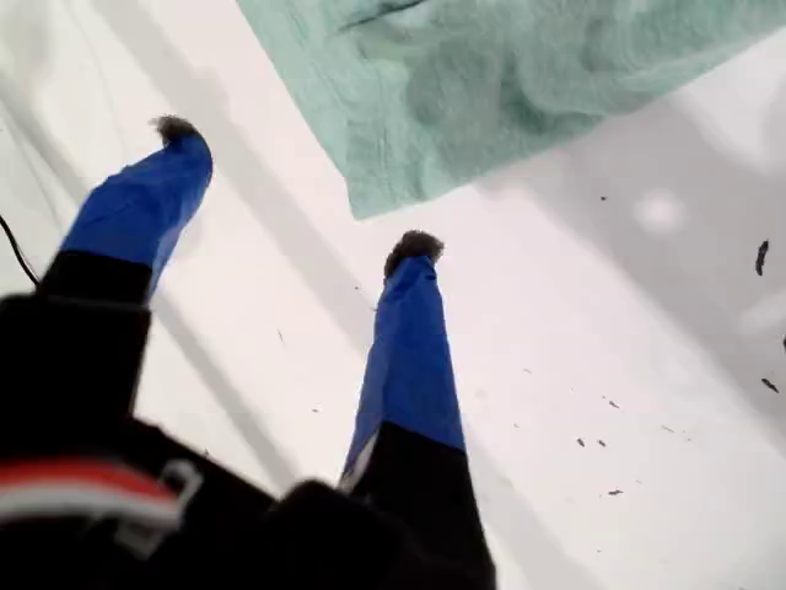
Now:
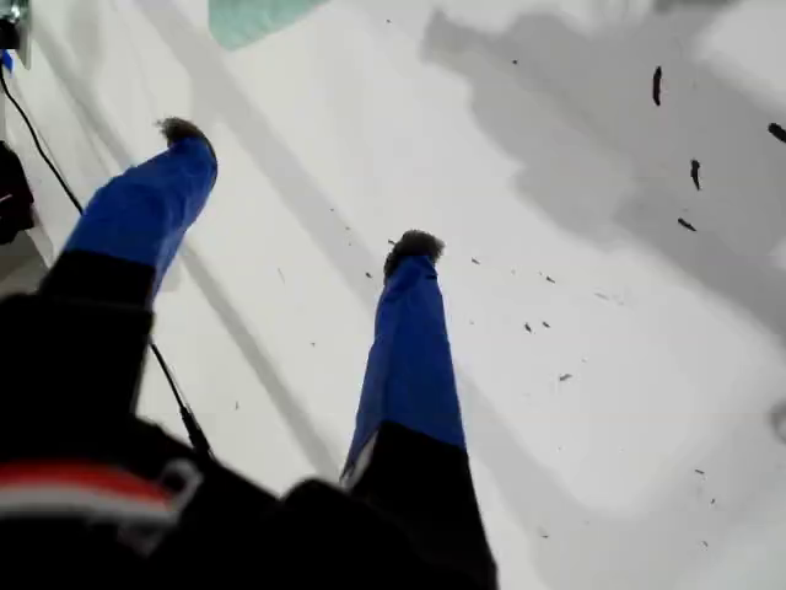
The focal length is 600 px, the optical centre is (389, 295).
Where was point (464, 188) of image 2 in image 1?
[529, 310]
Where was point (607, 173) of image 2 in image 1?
[694, 327]
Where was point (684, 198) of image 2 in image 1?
[772, 362]
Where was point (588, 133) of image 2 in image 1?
[680, 289]
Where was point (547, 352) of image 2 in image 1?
[598, 466]
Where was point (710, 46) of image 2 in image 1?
out of view
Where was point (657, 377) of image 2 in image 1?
[713, 504]
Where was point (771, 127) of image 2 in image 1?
out of view
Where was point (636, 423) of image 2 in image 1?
[684, 537]
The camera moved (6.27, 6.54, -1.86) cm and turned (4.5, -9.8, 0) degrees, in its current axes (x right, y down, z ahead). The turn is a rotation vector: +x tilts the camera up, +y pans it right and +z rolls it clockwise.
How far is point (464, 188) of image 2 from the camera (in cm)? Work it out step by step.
Same point in image 1: (529, 310)
Lens distortion: small
With the camera's turn undone = (529, 310) rotated by (-4.5, 9.8, 0) degrees = (644, 360)
Shift in x = 644 - 464 = 180 px
Pixels from centre = 644 - 389 = 255 px
Depth = (focal length * move right - pixels from centre * move ahead) / shift = (600 * 6.27 - 255 * (-1.86)) / 180 = (3762 - (-474.3)) / 180 = 4236.3 / 180 = 23.5 cm
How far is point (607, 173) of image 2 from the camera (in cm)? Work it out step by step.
Same point in image 1: (694, 327)
Lens distortion: small
With the camera's turn undone = (694, 327) rotated by (-4.5, 9.8, 0) degrees = (840, 381)
Shift in x = 840 - 607 = 233 px
Pixels from centre = 840 - 389 = 451 px
Depth = (focal length * move right - pixels from centre * move ahead) / shift = (600 * 6.27 - 451 * (-1.86)) / 233 = (3762 - (-838.86)) / 233 = 4600.86 / 233 = 19.7 cm
